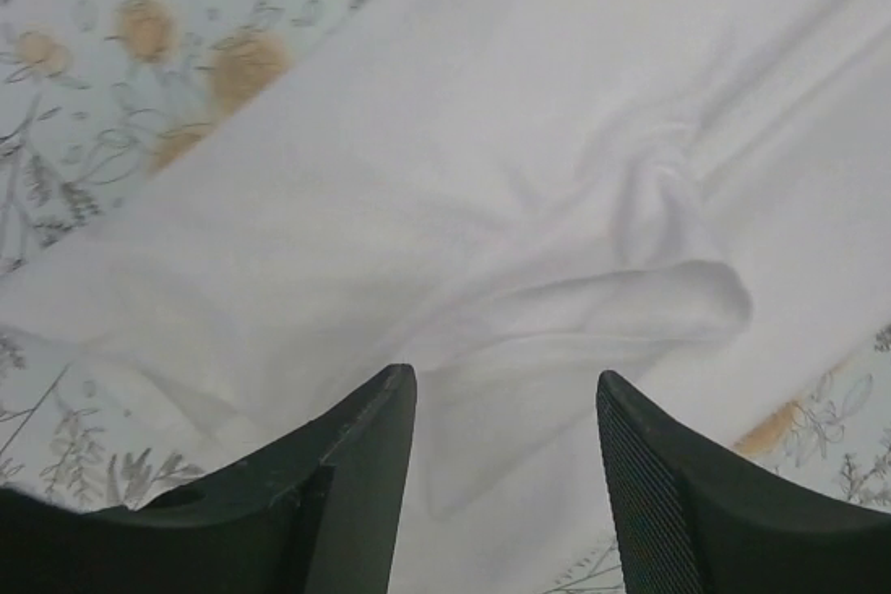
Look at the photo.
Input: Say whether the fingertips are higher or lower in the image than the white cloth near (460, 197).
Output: Lower
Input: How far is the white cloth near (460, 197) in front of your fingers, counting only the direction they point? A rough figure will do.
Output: 4 in
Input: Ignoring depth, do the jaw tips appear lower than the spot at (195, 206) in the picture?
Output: Yes
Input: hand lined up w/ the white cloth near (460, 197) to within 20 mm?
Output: No
